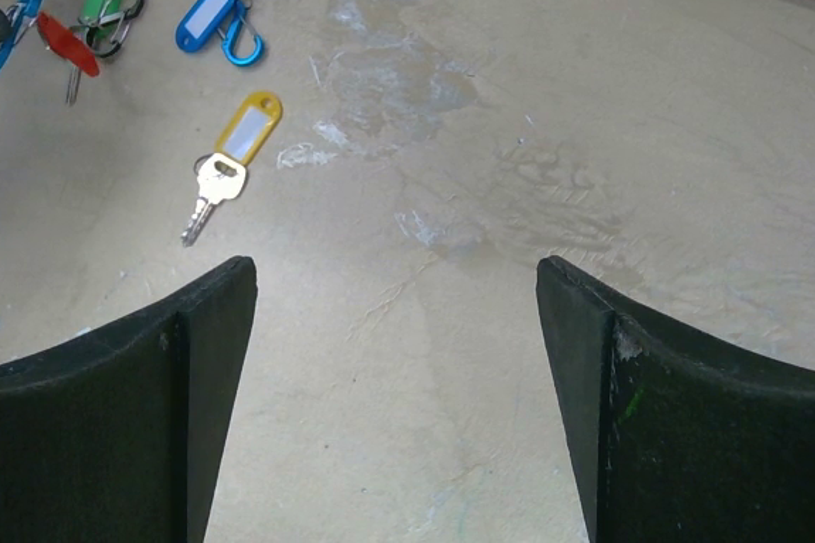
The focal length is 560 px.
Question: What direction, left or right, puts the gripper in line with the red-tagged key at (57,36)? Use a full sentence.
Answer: The red-tagged key at (57,36) lies to the gripper's left.

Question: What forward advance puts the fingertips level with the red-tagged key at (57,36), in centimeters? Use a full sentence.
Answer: Counting only the direction the gripper points, the red-tagged key at (57,36) is ahead of the jaw tips by 17.5 centimeters.

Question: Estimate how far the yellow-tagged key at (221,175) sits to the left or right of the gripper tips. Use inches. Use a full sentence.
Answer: Measured sideways from the fingers, the position of the yellow-tagged key at (221,175) is 3.8 inches left.

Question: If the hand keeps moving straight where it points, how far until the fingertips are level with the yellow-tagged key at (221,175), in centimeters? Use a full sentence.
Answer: Only counting the approach direction, the yellow-tagged key at (221,175) is forward of the fingertip plane by 12.7 centimeters.

